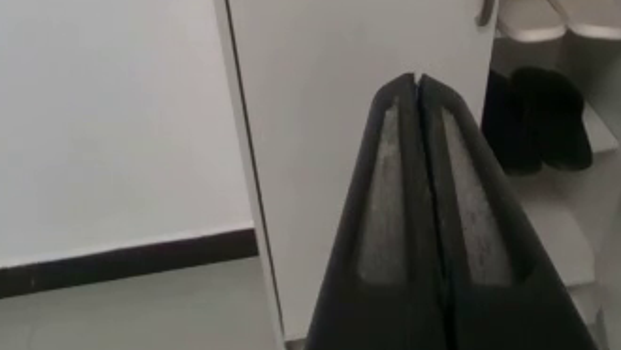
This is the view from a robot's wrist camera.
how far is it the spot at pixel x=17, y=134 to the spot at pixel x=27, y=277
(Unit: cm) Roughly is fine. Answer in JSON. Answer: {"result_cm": 28}
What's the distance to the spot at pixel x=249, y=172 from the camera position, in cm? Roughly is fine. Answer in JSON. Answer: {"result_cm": 58}
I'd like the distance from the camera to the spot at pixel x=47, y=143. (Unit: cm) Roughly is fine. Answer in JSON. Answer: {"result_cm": 86}
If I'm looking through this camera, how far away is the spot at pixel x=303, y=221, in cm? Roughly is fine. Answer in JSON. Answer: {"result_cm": 65}
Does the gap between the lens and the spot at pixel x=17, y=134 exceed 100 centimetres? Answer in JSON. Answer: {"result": false}
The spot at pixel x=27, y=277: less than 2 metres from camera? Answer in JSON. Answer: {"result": true}
